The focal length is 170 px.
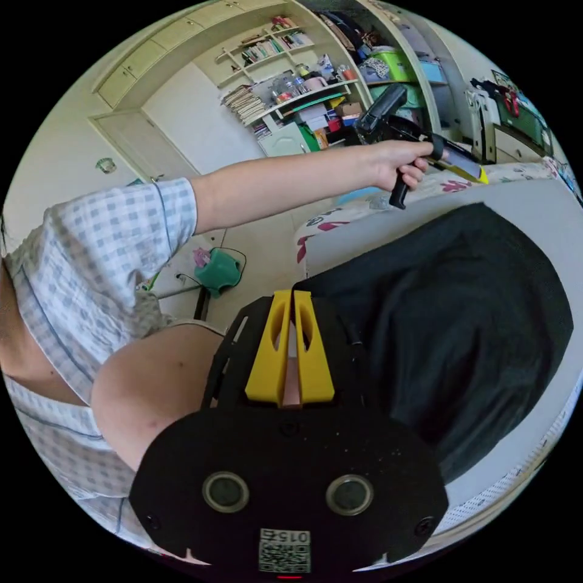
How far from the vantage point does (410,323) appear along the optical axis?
0.655ft

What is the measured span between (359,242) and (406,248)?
0.343 feet

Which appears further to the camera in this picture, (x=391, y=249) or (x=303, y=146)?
(x=303, y=146)

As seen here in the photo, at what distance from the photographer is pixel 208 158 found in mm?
1872

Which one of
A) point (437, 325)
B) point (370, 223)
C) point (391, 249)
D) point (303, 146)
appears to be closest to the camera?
point (437, 325)

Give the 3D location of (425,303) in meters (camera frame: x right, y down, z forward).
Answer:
(0.187, 0.009, 0.200)

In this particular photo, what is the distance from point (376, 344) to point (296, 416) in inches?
7.67

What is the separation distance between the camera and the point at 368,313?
23.3cm

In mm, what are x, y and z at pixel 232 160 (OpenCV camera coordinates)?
(-879, -2007, 1945)

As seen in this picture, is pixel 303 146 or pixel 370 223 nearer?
pixel 370 223

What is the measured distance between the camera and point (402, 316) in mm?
209

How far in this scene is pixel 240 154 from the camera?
1.88 m

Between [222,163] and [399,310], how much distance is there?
2.93 meters

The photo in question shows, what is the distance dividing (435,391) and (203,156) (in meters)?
3.14

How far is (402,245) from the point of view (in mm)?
244

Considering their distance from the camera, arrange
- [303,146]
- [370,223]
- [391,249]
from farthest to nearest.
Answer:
[303,146], [370,223], [391,249]

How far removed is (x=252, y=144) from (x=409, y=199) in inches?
97.69

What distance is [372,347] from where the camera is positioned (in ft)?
0.69

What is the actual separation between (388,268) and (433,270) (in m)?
0.07

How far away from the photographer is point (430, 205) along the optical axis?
0.29m

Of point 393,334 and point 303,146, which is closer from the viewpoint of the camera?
point 393,334

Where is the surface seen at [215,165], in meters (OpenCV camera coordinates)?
(-1.175, -1.993, 1.985)

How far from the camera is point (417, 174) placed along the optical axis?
0.18 m
